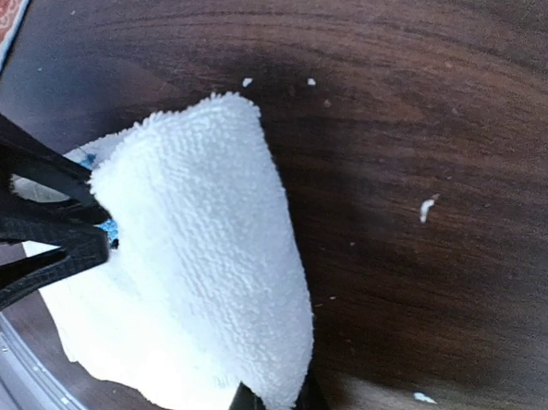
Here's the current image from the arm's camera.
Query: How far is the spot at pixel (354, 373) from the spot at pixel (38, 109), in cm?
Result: approximately 22.5 centimetres
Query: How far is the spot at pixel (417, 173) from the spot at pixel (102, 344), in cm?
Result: approximately 17.8 centimetres
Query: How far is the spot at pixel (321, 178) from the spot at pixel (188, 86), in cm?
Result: approximately 5.8 centimetres
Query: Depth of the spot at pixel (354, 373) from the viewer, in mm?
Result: approximately 98 millimetres
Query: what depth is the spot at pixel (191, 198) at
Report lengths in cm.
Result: approximately 7.3 centimetres
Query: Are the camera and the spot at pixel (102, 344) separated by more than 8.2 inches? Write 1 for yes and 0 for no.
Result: 0
